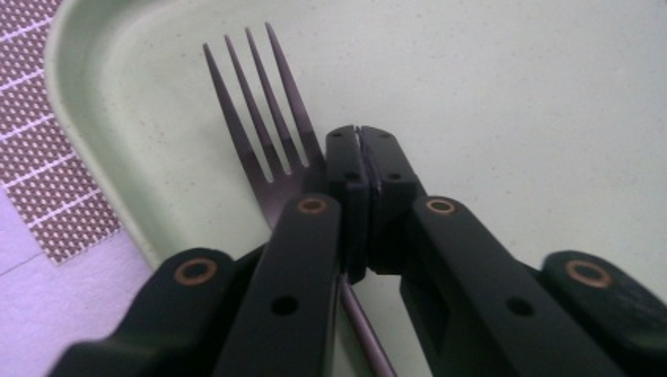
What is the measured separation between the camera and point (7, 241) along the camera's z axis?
3.64 inches

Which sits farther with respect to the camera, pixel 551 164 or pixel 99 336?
pixel 551 164

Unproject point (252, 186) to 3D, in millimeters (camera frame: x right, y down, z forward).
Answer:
(-24, -1, 102)

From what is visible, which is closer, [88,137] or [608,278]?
[608,278]

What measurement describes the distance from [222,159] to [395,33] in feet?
0.23

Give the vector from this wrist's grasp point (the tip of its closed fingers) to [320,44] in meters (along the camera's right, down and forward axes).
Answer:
(-0.009, -0.042, 0.003)

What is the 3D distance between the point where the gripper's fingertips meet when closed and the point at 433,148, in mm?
31

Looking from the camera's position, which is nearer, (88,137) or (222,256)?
(222,256)

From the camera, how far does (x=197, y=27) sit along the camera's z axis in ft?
0.34

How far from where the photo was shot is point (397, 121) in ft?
0.37

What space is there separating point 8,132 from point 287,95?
0.08 metres

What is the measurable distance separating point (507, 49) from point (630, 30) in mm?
57

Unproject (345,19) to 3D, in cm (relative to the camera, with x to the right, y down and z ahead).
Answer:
(0.4, -5.6, 11.3)

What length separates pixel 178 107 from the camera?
0.330 ft

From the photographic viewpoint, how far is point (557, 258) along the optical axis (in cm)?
6.5

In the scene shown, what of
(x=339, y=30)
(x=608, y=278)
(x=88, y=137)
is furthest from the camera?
(x=339, y=30)

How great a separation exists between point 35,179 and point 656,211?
0.21 m

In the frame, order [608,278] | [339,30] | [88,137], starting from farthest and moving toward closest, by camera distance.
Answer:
[339,30]
[88,137]
[608,278]

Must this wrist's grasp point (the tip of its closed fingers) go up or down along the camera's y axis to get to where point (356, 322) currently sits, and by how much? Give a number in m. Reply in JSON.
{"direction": "down", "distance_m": 0.045}

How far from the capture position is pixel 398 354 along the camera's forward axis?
107 mm

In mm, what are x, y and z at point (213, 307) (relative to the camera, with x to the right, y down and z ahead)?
(-20, 19, 55)

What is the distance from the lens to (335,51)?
11.1cm

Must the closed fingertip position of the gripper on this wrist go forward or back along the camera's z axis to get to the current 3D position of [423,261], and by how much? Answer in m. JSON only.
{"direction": "back", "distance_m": 0.034}

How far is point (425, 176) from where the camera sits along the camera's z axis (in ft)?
0.37

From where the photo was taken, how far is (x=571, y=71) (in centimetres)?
12.8

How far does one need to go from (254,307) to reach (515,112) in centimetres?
11.4

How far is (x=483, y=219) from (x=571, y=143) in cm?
4.7
